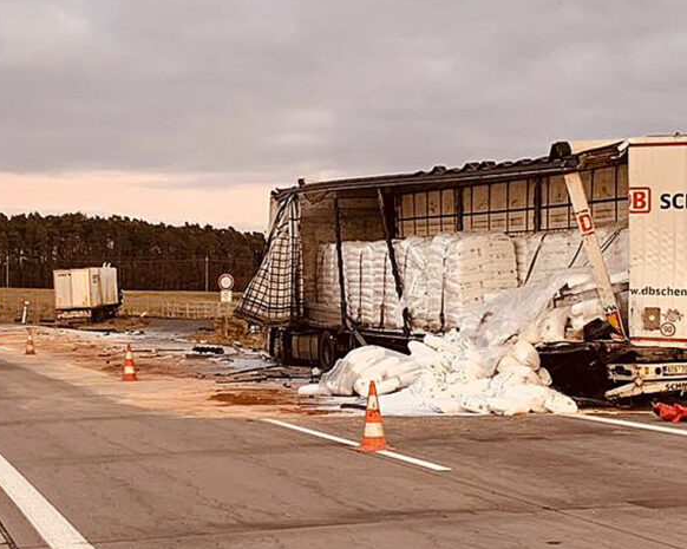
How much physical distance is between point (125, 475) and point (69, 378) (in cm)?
1473

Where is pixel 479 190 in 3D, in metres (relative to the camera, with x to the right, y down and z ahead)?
(2.69, -1.65, 23.99)

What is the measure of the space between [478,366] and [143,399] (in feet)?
19.1

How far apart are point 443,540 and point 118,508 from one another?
2.93m

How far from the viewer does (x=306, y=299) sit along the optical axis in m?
27.2

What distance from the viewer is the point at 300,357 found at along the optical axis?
2776 centimetres

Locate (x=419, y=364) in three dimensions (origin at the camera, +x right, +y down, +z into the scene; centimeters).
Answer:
(126, 149, 2016)

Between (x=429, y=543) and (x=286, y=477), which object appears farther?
(x=286, y=477)

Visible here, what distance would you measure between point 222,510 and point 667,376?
9243 mm

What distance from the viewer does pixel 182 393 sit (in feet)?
72.1

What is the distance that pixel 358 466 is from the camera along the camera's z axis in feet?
40.5

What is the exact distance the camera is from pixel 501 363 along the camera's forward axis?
1883 centimetres

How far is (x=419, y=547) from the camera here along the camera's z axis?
8362 mm

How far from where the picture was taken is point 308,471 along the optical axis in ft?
39.5

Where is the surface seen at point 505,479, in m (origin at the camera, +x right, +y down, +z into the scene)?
(1.54, 1.94, 11.48)

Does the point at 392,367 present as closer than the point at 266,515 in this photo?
No

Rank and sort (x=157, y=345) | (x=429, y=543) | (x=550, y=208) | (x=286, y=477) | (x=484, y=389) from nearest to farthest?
(x=429, y=543) < (x=286, y=477) < (x=484, y=389) < (x=550, y=208) < (x=157, y=345)

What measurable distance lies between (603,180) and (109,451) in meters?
10.5

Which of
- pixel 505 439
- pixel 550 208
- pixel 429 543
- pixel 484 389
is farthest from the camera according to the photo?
pixel 550 208

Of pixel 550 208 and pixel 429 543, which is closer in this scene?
pixel 429 543

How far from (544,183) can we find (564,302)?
3.89 metres

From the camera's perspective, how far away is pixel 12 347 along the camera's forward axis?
40.9 meters

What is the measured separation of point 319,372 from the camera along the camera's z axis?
2599cm
